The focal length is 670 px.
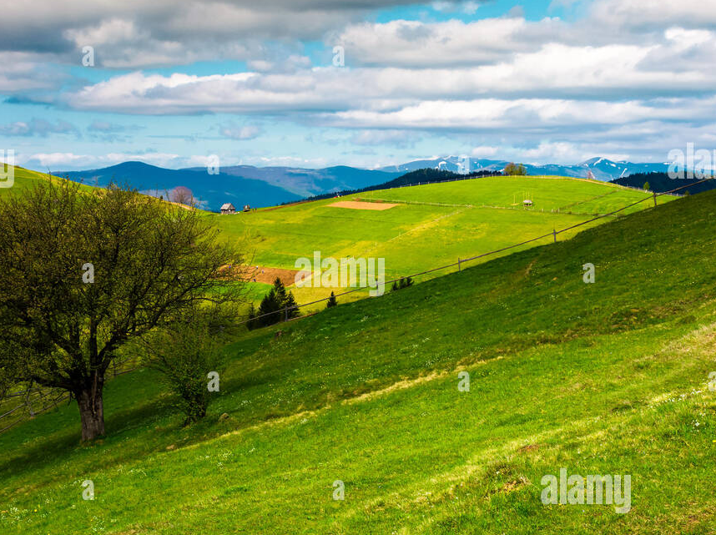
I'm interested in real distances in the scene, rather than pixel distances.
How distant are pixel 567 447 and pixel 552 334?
52.1 feet

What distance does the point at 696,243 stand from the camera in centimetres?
4347

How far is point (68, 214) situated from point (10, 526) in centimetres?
2130

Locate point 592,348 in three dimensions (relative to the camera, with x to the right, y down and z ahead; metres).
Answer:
(10.48, 3.66, 30.20)

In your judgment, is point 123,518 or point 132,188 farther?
point 132,188

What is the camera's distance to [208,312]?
45.2 meters

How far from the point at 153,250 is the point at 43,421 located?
24.0 metres

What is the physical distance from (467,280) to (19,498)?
1461 inches

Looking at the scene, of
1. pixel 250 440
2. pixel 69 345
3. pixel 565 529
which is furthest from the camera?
pixel 69 345

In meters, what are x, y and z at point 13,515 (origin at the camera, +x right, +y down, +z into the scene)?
(-15.15, 10.90, 28.47)

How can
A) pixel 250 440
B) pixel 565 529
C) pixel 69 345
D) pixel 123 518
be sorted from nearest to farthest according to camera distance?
1. pixel 565 529
2. pixel 123 518
3. pixel 250 440
4. pixel 69 345

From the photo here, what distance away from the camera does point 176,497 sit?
24.9 m

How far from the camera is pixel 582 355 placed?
96.4ft

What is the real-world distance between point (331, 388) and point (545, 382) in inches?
516

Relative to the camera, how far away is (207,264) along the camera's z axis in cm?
4554

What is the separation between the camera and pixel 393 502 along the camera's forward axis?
1864 centimetres

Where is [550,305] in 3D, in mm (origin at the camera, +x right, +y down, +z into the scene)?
(11291, 2303, 39732)

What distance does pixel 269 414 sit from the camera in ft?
114

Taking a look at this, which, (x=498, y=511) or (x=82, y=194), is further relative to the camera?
(x=82, y=194)

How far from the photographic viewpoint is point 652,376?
79.9 feet

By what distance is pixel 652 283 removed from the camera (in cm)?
3762

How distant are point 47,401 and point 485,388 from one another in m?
32.1

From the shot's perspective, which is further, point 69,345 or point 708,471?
point 69,345
